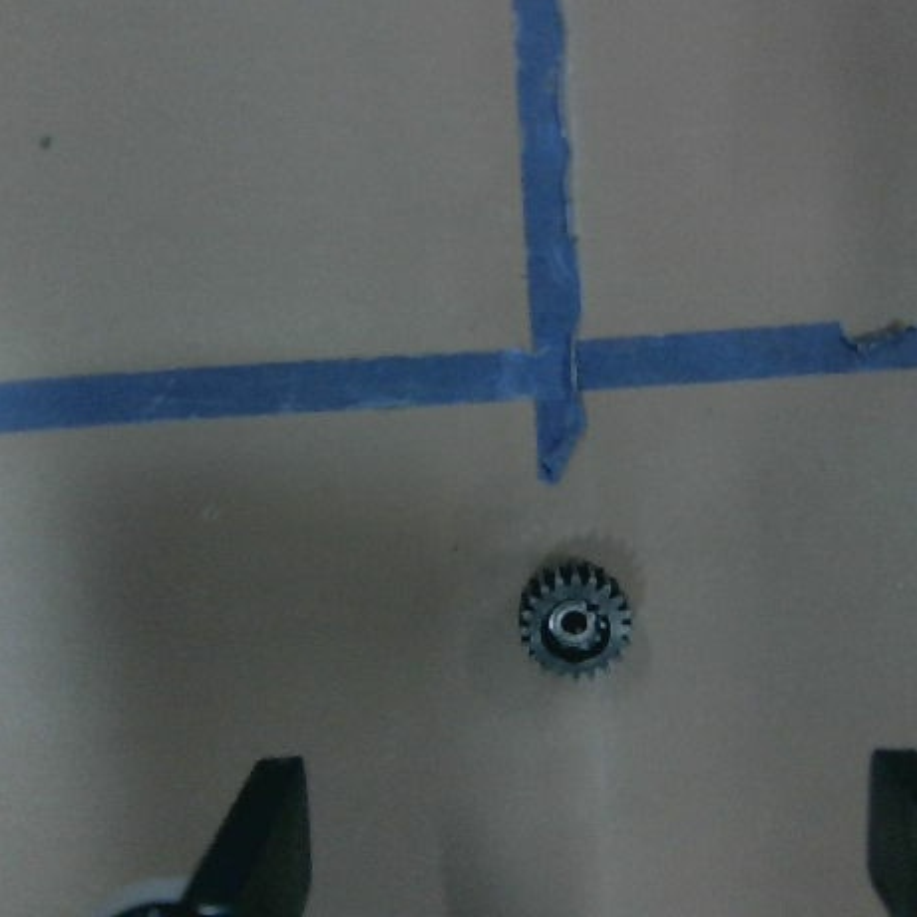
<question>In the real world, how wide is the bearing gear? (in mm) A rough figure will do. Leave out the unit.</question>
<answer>21</answer>
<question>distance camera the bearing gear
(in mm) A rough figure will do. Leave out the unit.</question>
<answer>178</answer>
